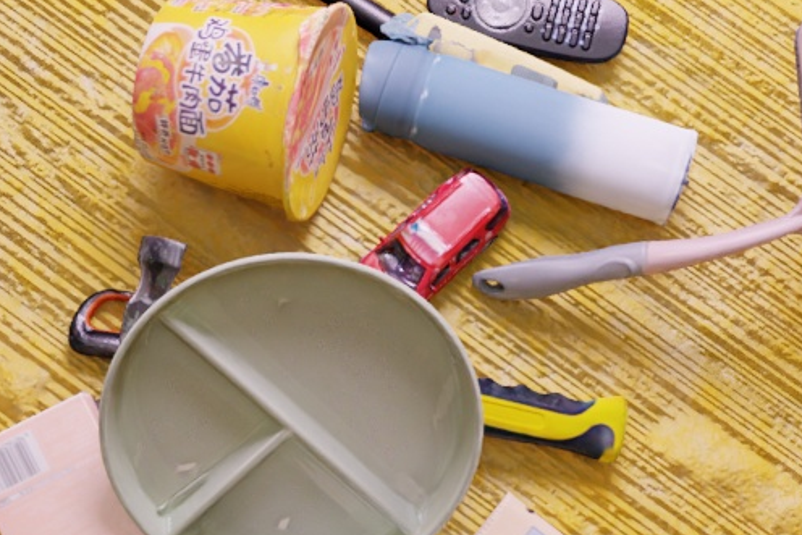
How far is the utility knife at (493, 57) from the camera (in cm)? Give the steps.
Edge pixels: (382, 24), (603, 90)
Actual size parallel to the image plane ≈ 15.3 cm
Apparent size = sqrt((603 - 382)^2 + (90 - 24)^2) = 231 px
Focal length ≈ 1480 px
Distance = focal length * actual size / apparent size = 1480 * 15.3 / 231 = 98.0 cm
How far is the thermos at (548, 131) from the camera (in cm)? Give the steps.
Edge pixels: (359, 79), (685, 182)
Actual size parallel to the image plane ≈ 22.2 cm
Apparent size = sqrt((685 - 359)^2 + (182 - 79)^2) = 342 px
Distance = focal length * actual size / apparent size = 1480 * 22.2 / 342 = 96.1 cm
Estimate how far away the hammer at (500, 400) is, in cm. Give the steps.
Edge pixels: (139, 269), (623, 439)
Actual size parallel to the image plane ≈ 32.3 cm
Apparent size = sqrt((623 - 139)^2 + (439 - 269)^2) = 513 px
Distance = focal length * actual size / apparent size = 1480 * 32.3 / 513 = 93.2 cm
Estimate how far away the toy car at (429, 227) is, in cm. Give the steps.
Edge pixels: (395, 279), (495, 185)
Actual size parallel to the image plane ≈ 8.9 cm
Apparent size = sqrt((495 - 395)^2 + (279 - 185)^2) = 137 px
Distance = focal length * actual size / apparent size = 1480 * 8.9 / 137 = 96.1 cm
